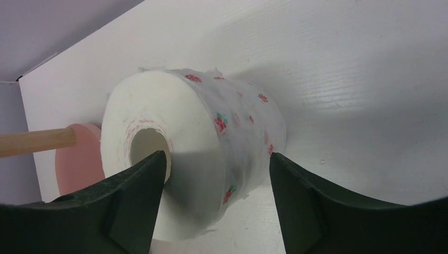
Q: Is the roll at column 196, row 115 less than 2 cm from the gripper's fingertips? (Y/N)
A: N
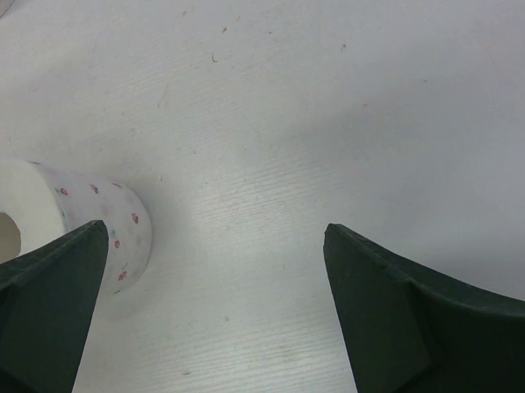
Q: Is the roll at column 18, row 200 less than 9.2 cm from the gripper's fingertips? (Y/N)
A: N
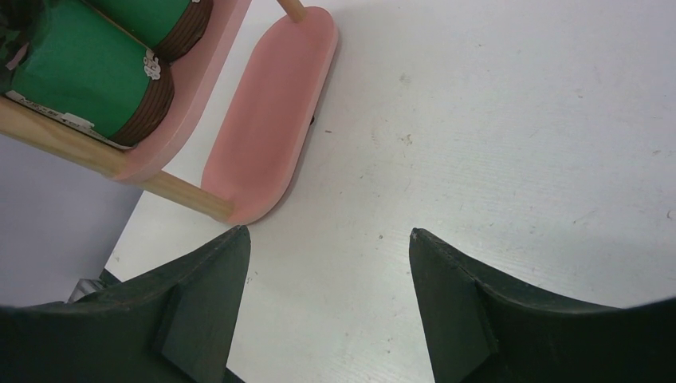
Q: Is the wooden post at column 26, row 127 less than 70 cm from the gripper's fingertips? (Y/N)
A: Y
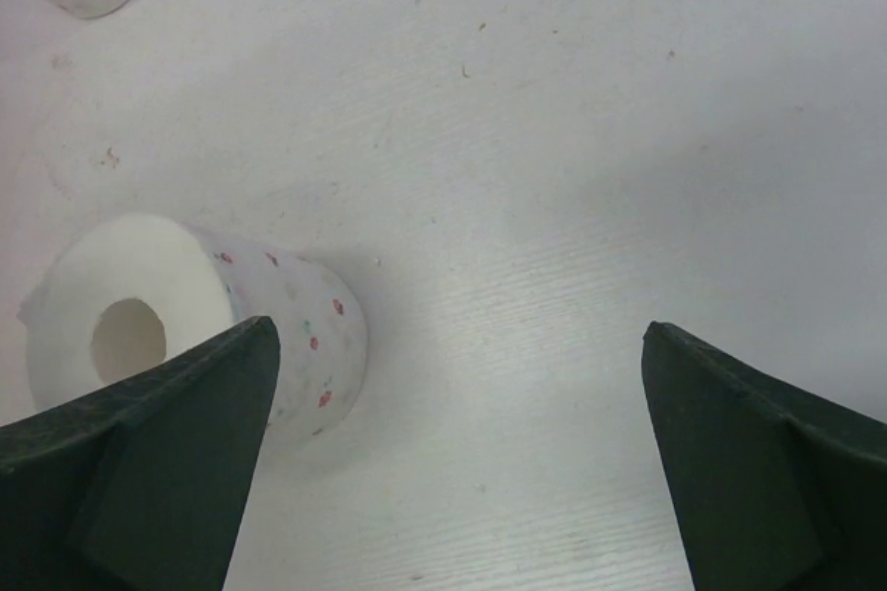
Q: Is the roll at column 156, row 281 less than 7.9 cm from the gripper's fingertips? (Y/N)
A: N
